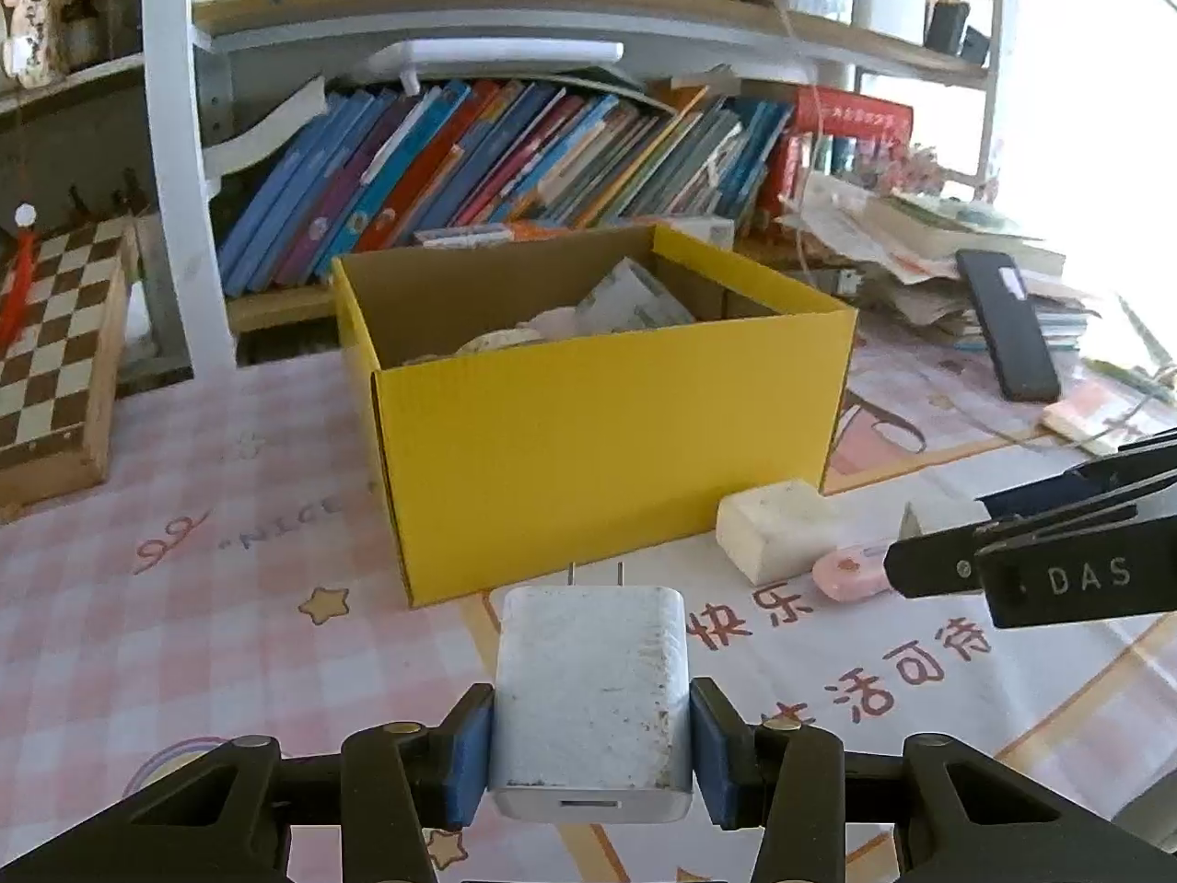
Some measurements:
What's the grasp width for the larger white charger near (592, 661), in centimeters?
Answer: ~3.9cm
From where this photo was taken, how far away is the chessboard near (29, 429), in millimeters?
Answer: ~348mm
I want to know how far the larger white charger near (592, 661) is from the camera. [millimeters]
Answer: ~140mm
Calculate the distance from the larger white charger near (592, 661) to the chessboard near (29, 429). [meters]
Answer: ~0.451m
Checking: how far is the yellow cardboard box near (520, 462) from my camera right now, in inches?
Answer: ~11.3in
